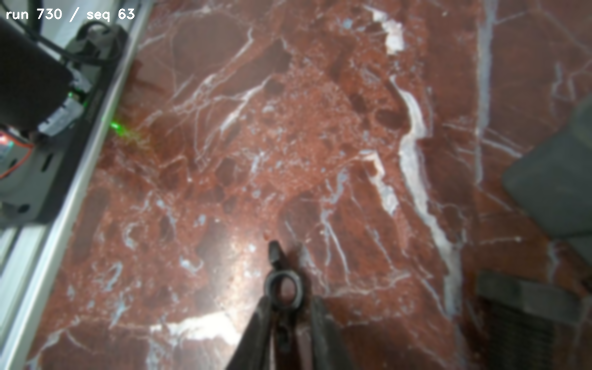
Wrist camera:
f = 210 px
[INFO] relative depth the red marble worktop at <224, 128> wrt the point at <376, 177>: 37 mm
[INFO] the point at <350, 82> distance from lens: 142 mm
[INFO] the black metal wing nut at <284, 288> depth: 105 mm
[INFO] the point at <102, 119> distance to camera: 187 mm
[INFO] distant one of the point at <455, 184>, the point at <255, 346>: The point at <455, 184>
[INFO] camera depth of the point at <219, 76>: 173 mm
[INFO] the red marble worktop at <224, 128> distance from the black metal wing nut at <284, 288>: 109 mm
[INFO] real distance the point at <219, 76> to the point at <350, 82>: 106 mm
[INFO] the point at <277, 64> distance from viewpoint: 164 mm
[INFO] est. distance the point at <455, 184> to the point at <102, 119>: 270 mm
